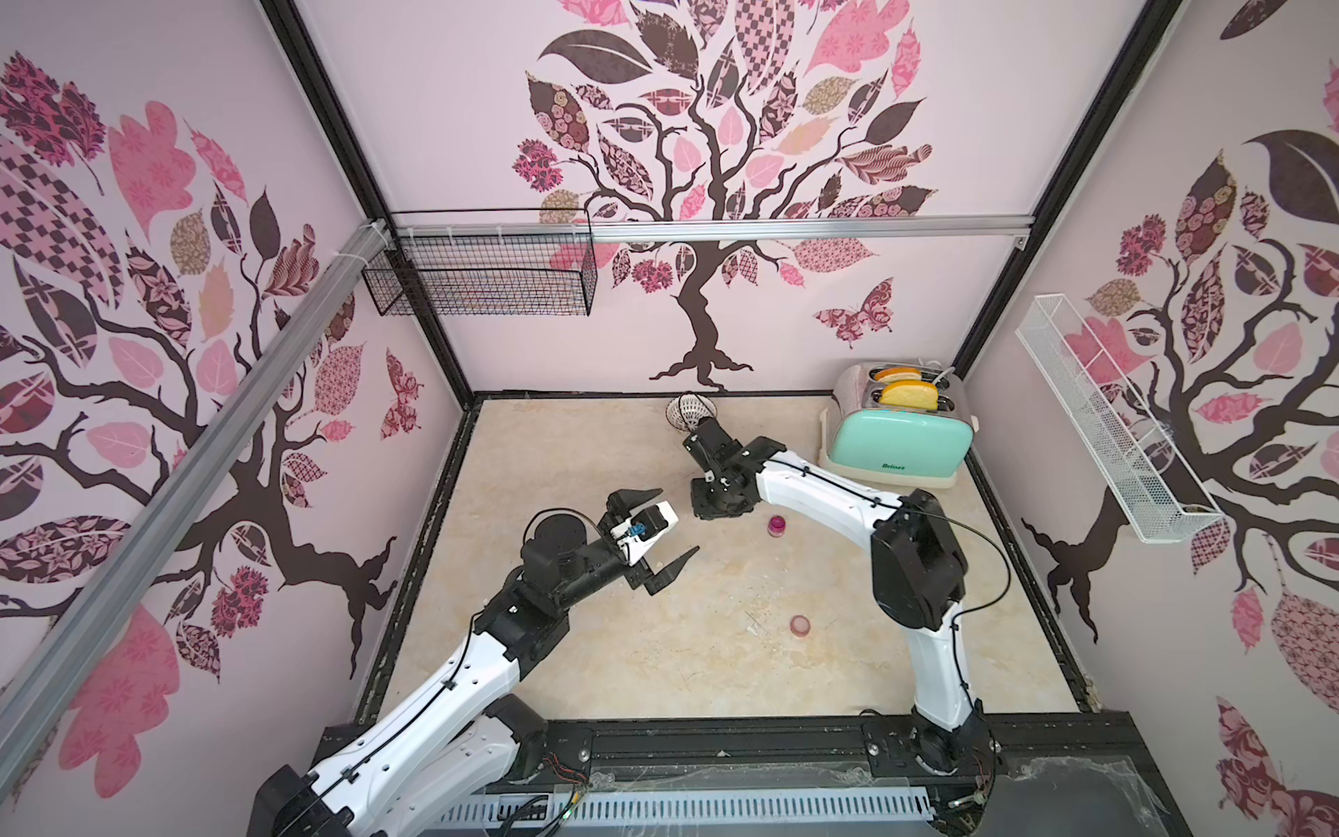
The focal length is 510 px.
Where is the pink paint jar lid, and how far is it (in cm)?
(800, 625), 87.6 cm
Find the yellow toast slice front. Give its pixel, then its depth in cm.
(911, 394), 95.5 cm
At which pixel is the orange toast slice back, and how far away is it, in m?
(891, 373), 0.978 m
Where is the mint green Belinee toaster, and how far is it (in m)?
(907, 423), 0.953 m
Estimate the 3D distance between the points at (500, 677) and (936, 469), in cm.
87.8
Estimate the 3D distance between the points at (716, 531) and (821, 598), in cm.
22.8
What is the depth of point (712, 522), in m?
1.010
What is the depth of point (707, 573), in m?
0.940
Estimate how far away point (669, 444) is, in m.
1.137
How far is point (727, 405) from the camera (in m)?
1.230
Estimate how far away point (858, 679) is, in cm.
82.8
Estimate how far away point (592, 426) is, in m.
1.182
